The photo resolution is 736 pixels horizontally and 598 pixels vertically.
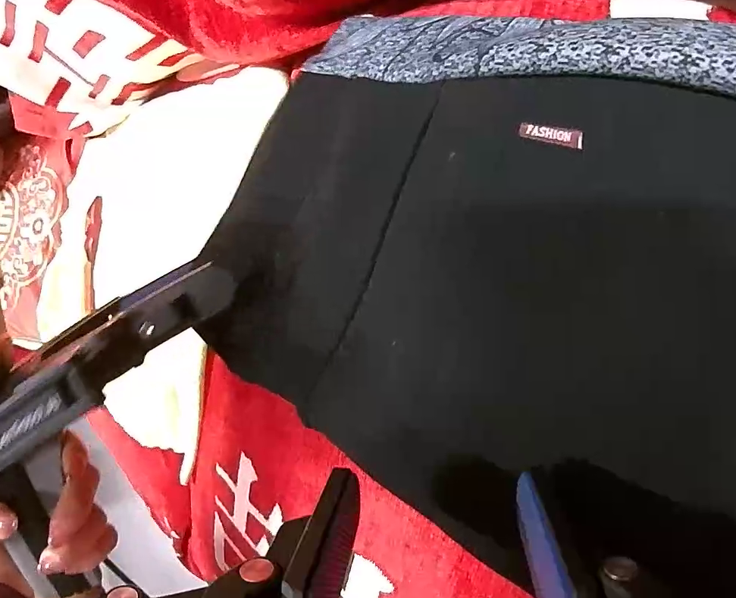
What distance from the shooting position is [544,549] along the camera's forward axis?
8.0 centimetres

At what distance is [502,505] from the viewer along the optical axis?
0.133 m

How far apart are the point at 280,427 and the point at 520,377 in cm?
15.5

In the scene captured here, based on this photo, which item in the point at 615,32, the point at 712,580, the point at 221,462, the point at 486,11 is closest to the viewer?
the point at 712,580

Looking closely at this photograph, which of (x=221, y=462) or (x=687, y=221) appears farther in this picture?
(x=221, y=462)

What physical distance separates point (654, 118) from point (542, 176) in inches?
1.61

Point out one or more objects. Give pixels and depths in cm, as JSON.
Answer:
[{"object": "pants", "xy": [674, 301], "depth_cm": 10.5}]

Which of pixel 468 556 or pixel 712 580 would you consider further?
pixel 468 556

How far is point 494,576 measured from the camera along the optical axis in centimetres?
14.5

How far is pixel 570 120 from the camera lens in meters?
0.132

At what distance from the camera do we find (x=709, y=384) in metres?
0.095

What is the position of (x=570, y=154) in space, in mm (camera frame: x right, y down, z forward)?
(61, -47, 131)

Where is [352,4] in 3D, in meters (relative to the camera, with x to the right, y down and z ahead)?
(-0.016, -0.173, 0.234)

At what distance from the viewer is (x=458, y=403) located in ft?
0.488

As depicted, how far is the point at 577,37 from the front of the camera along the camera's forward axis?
130 millimetres

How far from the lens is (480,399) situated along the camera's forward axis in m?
0.143

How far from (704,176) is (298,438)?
21.7 cm

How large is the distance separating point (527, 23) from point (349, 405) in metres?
0.169
